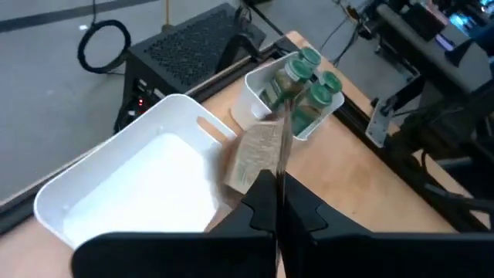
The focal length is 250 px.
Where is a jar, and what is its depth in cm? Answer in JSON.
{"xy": [285, 85], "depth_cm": 42.0}
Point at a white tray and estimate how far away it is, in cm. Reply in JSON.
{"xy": [140, 188], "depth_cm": 31.1}
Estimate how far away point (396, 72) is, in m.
3.114
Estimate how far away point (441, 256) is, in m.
0.035
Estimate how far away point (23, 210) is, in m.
0.244
